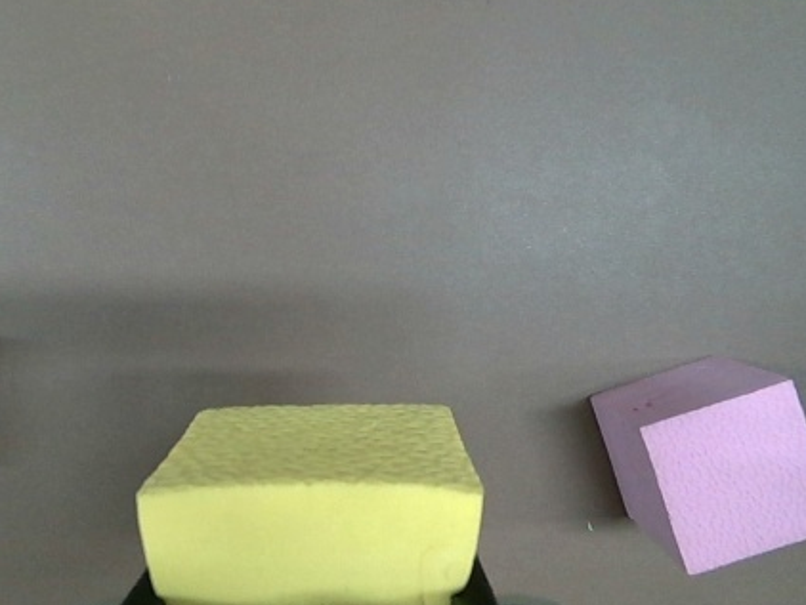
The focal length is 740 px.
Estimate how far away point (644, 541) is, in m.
0.34
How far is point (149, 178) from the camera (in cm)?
33.5
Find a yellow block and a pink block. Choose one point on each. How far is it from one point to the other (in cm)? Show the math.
Yellow block: at (312, 533), depth ≈ 12.0 cm
Pink block: at (711, 447), depth ≈ 27.4 cm
Offset in the image plane ≈ 13.9 cm
Depth offset = 27.4 − 12.0 = 15.4 cm
Total distance = √(offset in the image plane² + depth offset²) = √(13.9² + 15.4²) = 20.7 cm
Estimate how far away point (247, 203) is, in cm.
33.5
